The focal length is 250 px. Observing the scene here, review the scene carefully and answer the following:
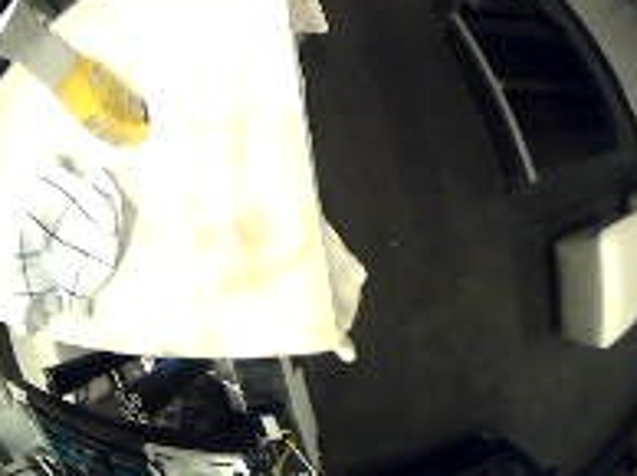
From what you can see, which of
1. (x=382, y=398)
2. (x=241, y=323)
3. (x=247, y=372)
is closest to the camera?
(x=241, y=323)

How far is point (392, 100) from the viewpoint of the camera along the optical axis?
3.365 feet

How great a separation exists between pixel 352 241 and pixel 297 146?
718mm

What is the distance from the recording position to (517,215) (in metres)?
0.947

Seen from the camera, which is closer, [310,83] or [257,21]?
[257,21]

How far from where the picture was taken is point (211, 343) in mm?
263

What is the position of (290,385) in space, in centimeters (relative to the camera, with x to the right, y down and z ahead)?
(-8.1, 40.6, 62.5)

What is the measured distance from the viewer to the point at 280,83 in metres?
0.281

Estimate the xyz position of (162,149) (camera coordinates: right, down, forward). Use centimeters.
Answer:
(-21.0, -11.1, 28.3)

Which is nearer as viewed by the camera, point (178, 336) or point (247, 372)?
point (178, 336)

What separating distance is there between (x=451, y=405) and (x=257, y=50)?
1349 millimetres

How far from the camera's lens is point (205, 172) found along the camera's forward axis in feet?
0.909

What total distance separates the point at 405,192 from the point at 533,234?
2.314 ft

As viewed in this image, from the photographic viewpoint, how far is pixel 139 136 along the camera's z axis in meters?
0.263

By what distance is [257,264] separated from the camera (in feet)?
0.876

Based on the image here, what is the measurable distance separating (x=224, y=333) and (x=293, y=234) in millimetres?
137

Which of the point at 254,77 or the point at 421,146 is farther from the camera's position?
the point at 421,146

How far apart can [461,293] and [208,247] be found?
3.270 ft

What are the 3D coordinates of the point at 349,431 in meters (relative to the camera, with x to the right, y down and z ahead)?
(0.113, 0.822, 0.887)

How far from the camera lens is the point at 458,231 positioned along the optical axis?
37.45 inches

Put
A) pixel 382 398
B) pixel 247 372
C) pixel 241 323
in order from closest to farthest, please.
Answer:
pixel 241 323 → pixel 247 372 → pixel 382 398

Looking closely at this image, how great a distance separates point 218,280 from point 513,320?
122.9 cm

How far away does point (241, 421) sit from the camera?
54.5 cm
